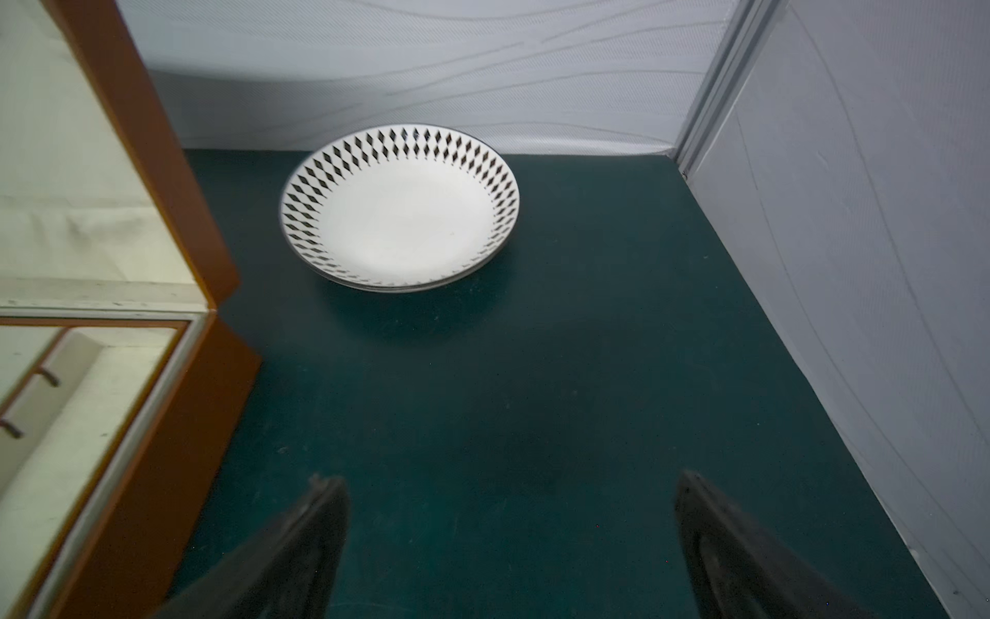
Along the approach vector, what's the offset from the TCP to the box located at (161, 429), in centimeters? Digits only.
6.4
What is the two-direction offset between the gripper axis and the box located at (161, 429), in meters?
left by 0.173, down by 0.043
